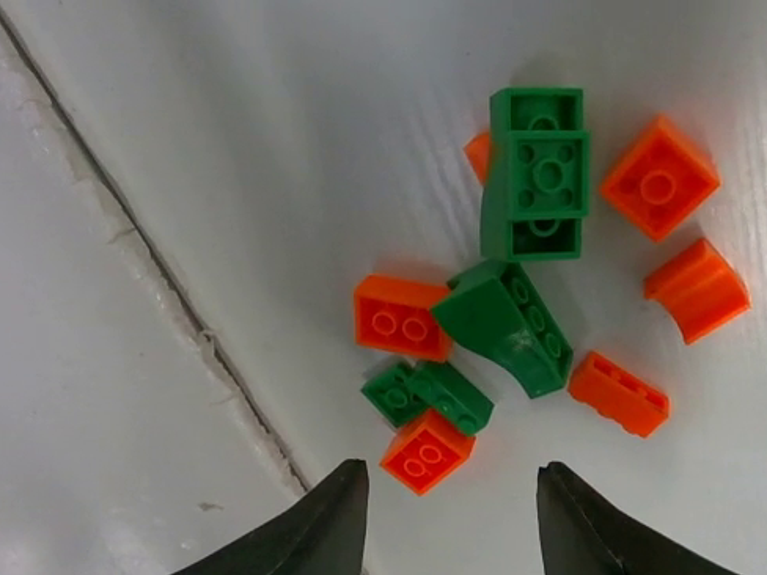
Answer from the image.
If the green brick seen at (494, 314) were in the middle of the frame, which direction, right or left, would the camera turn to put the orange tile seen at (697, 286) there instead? Right.
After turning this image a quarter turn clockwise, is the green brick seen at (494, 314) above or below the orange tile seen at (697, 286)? Above.
